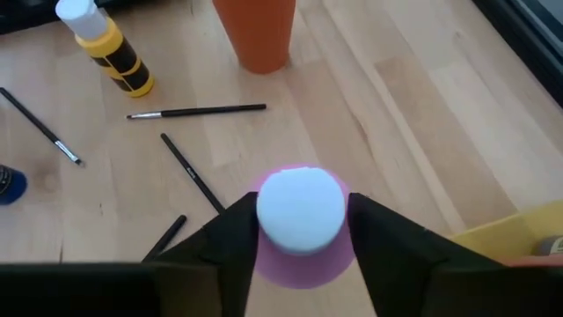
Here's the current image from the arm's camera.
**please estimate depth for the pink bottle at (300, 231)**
88mm or so.

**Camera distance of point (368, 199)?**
97mm or so.

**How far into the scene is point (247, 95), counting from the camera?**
Somewhere near 293mm.

